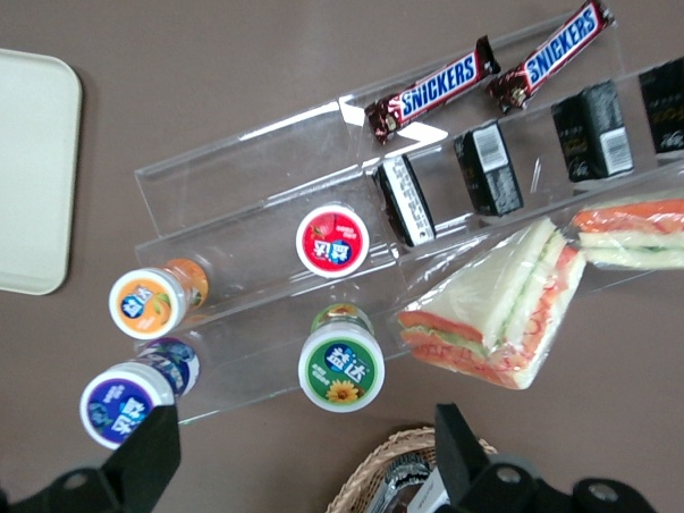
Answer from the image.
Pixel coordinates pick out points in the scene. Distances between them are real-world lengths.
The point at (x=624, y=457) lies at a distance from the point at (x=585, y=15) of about 49.2 centimeters.
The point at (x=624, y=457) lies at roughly 51.5 centimeters from the camera.
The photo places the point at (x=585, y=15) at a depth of 42.2 centimeters.
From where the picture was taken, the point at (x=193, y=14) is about 47.1 centimeters away.
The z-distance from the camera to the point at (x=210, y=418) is 52.1 centimeters.
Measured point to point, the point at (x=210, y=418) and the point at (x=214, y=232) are 22.4 centimeters apart.
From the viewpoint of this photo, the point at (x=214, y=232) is 49.6 centimeters away.
